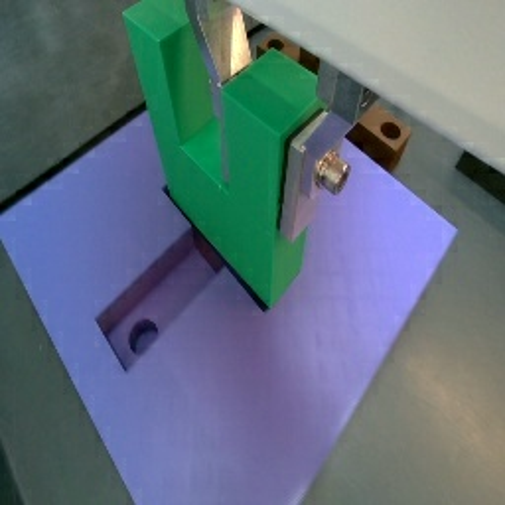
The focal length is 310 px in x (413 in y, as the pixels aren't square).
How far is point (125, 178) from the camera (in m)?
0.230
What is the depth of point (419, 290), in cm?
19.3
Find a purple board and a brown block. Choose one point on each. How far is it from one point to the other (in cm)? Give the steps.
Purple board: at (235, 403), depth ~ 16.5 cm
Brown block: at (383, 137), depth ~ 28.6 cm
Gap across the image ~ 19.5 cm
Depth gap = 28.6 - 16.5 = 12.1 cm
Distance = sqrt(gap across the image**2 + depth gap**2) = sqrt(19.5**2 + 12.1**2) = 22.9 cm
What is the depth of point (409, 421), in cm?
21.2
